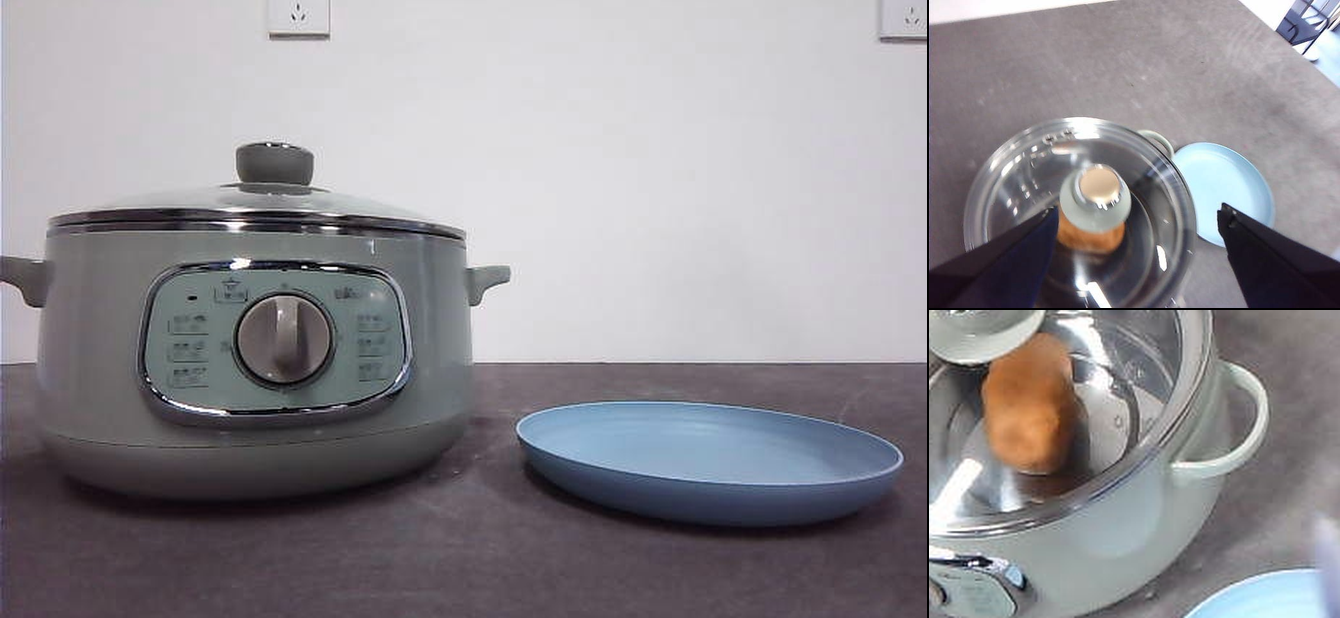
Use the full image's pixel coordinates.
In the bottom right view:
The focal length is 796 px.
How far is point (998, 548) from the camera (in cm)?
40.2
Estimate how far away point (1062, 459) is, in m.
0.481
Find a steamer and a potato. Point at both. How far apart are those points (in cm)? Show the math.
Steamer: at (1055, 520), depth ≈ 39.1 cm
Potato: at (1033, 406), depth ≈ 46.5 cm
Offset across the image ≈ 5.8 cm
Depth offset = 46.5 - 39.1 = 7.4 cm
Distance = sqrt(offset across the image^2 + depth offset^2) = sqrt(5.8^2 + 7.4^2) = 9.4 cm
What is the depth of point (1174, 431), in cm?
39.9
